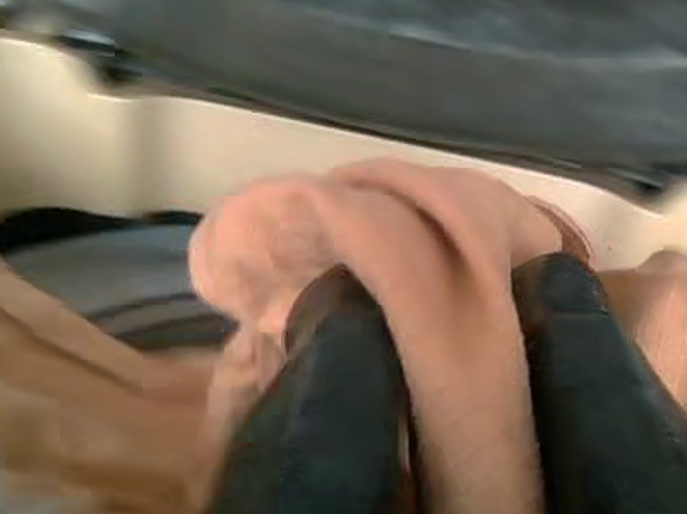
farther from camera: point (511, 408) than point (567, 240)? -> no
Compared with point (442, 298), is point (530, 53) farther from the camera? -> yes
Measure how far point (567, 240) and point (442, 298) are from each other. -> roughly 2.9 cm
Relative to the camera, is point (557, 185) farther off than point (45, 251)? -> no
